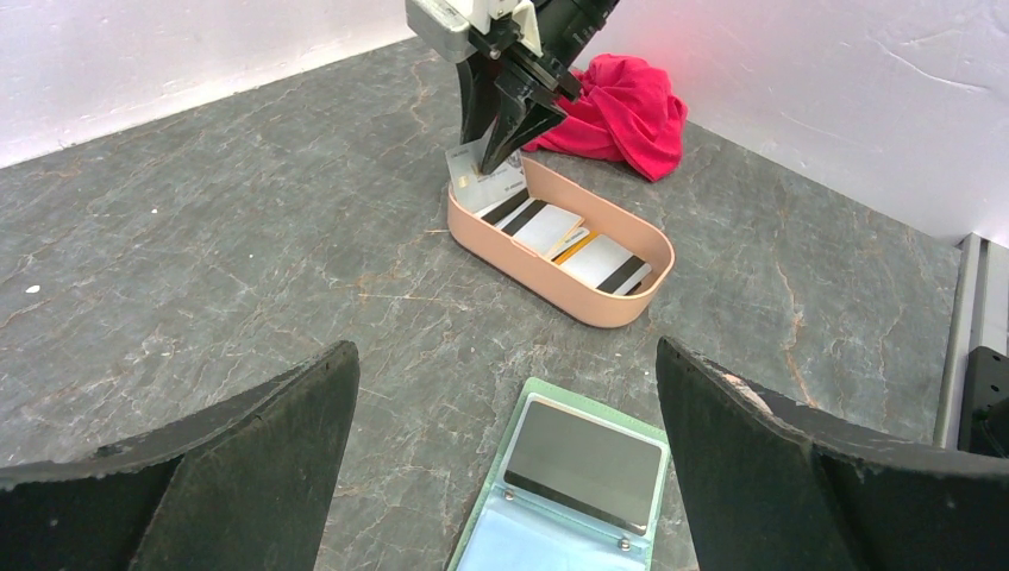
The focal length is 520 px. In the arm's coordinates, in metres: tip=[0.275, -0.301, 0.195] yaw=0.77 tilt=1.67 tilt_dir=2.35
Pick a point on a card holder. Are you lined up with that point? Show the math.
Card holder: pixel (603, 309)
Where the gripper would land if lowered straight down: (470, 555)
Error right in the image ≈ 0.089 m
Error up in the image ≈ 0.164 m
Image right, in the arm's axes = (cos(yaw), sin(yaw)) = (cos(0.77), sin(0.77)) = (0.718, 0.696)
Image up, in the arm's axes = (-sin(yaw), cos(yaw)) = (-0.696, 0.718)
Move = error right × image right + error up × image up = 0.089 × (0.718, 0.696) + 0.164 × (-0.696, 0.718) = (-0.050, 0.180) m
Target = tip + move = (0.275, -0.301) + (-0.050, 0.180) = (0.225, -0.121) m
Length of the move = √((-0.050)² + 0.180²) = 0.187 m
Lined up (within 0.02 m)? 0.187 ≥ 0.02, so no
